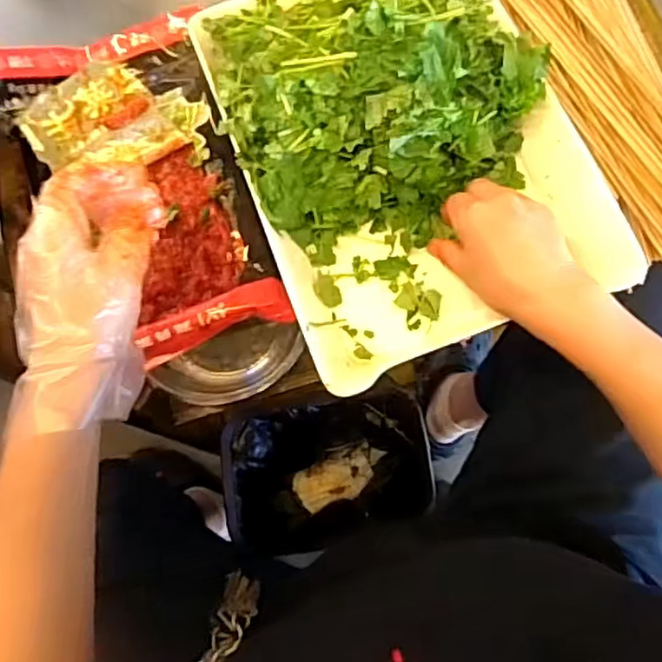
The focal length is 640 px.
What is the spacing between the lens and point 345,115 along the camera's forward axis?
456 mm

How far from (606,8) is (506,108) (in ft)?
0.540

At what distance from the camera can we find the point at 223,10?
51.2cm

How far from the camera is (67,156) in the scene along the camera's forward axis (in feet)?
1.657

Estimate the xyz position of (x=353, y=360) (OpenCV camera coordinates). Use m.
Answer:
(0.017, 0.021, 0.465)

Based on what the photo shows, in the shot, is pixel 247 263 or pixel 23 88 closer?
pixel 247 263

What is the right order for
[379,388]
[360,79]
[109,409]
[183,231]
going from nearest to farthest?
[109,409], [360,79], [183,231], [379,388]

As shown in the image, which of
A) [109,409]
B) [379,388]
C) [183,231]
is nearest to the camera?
[109,409]

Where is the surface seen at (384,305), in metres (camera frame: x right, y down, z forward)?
(0.041, -0.020, 0.482)

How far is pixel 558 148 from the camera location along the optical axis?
466mm

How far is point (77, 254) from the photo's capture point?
1.129ft

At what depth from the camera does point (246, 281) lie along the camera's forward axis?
465mm

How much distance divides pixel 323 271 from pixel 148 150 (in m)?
0.161

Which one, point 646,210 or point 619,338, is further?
point 646,210

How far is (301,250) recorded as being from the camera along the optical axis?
482 mm

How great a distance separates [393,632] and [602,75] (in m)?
0.455

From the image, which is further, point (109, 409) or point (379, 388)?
point (379, 388)

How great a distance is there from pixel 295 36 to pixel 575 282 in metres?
0.276

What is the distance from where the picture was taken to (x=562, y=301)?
0.394m

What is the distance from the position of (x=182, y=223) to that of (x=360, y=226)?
135mm

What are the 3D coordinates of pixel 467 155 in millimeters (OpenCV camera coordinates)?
(107, -136, 484)

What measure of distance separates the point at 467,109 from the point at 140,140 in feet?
0.820

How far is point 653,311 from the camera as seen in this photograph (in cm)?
60.4
